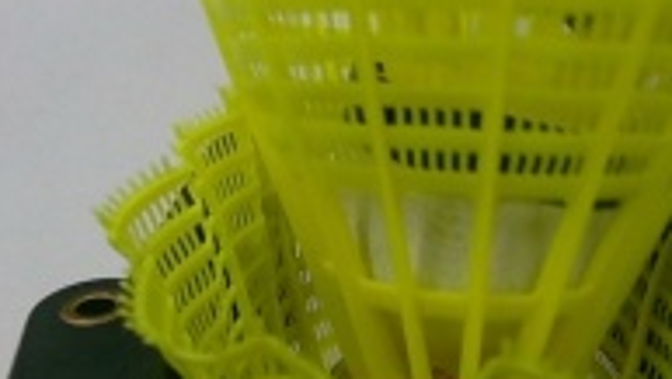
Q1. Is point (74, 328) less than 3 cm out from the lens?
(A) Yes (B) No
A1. B

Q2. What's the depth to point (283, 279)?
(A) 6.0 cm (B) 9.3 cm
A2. B

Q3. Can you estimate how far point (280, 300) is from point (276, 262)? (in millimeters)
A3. 5 mm

